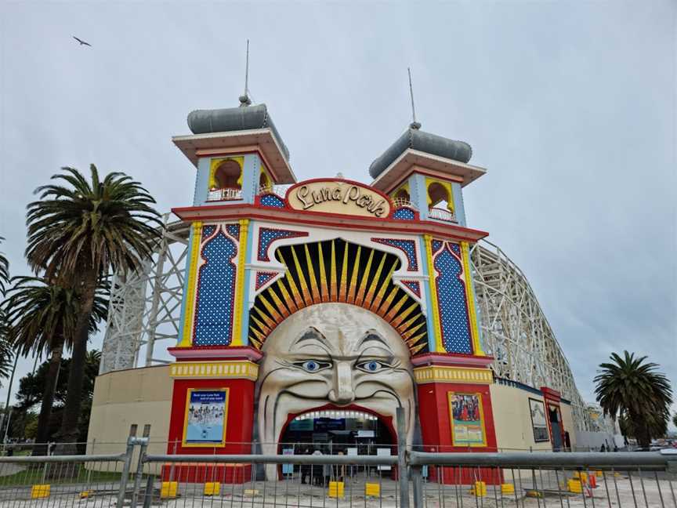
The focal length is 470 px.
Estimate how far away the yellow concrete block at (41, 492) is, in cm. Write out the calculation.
Edge pixels: (31, 491), (50, 491)
Actual size ~ 29.3 cm
Size in pixels = 50 - 31 = 19 px
Depth = focal length * actual size / size in pixels = 470 * 29.3 / 19 = 724.8 cm
